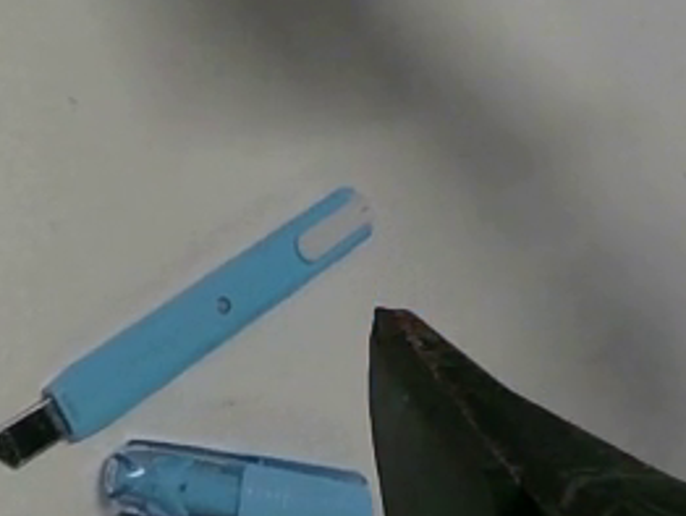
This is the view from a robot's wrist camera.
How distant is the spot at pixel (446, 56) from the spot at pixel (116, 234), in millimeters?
169
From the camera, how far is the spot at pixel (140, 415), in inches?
10.8
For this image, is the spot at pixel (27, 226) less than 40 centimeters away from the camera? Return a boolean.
True
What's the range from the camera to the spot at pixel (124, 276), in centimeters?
28.1
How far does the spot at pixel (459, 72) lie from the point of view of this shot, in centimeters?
40.1
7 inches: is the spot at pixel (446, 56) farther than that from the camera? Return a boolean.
True
